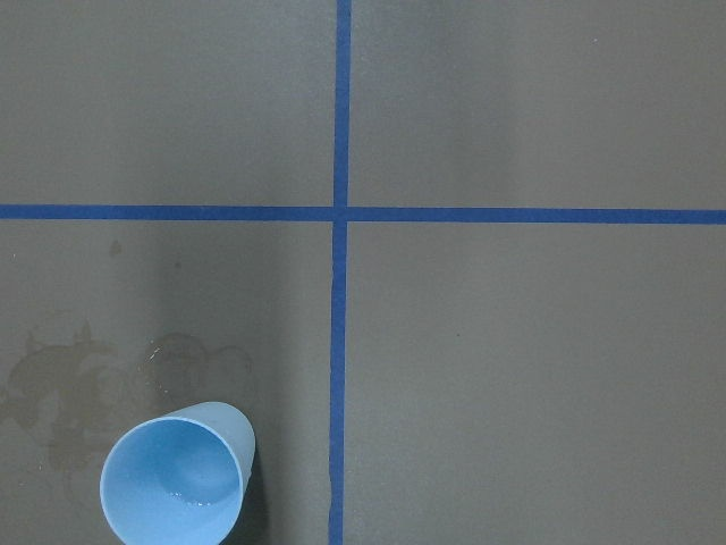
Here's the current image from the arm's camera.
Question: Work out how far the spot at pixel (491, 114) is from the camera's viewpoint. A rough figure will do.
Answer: About 37 centimetres.

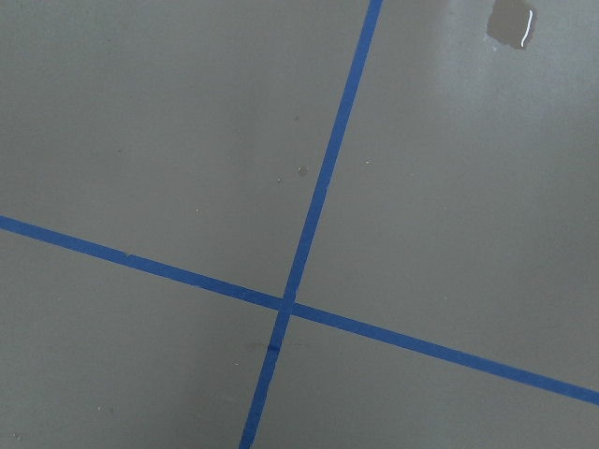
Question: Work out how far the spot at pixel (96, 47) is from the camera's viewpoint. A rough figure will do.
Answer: About 36 centimetres.

